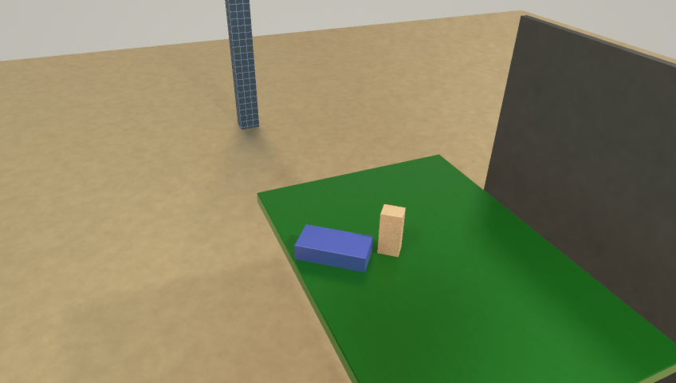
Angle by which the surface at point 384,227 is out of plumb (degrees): 0
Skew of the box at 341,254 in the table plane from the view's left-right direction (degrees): 15
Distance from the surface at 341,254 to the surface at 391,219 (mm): 114
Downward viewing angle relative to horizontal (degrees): 33
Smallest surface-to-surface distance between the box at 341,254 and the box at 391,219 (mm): 12
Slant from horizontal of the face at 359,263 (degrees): 90
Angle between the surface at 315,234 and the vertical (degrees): 90
